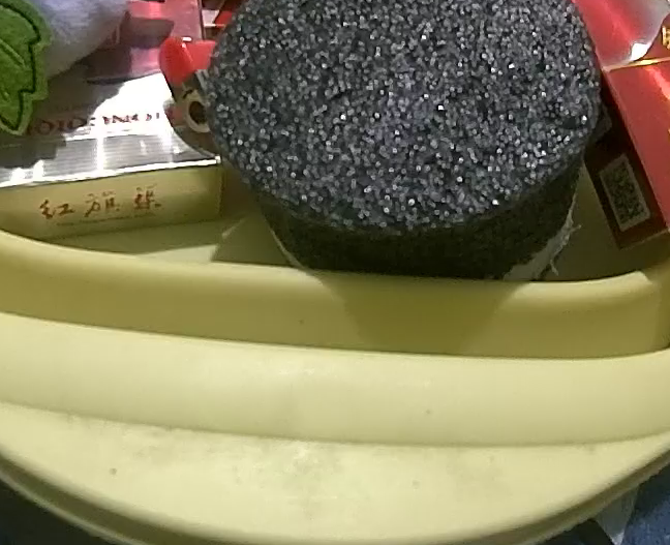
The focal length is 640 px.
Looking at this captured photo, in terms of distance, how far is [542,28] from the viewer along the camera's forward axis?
0.366 feet

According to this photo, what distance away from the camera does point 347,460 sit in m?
0.080

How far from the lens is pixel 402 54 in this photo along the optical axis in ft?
0.370

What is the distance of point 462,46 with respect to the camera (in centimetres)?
11.2

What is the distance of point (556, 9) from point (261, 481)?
10.1cm

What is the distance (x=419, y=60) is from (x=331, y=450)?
7.1 centimetres

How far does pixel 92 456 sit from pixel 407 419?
0.042 meters

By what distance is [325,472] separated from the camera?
0.079 m

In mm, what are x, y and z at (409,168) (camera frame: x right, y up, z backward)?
(13, 17, -105)

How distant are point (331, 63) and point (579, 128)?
46 mm

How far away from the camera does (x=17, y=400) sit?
0.262ft

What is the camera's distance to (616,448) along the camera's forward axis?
8.8 cm

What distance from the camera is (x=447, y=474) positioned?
3.19 inches

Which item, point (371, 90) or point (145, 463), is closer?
point (145, 463)

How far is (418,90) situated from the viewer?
11.0cm

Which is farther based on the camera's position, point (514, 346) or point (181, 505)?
point (514, 346)

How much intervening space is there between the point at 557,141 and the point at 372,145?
0.032 m

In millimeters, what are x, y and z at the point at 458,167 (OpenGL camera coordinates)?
(21, 18, -104)

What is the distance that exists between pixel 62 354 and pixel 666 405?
92mm

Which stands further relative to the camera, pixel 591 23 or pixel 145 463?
pixel 591 23

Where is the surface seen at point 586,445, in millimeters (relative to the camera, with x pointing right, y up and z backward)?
(38, -24, -87)
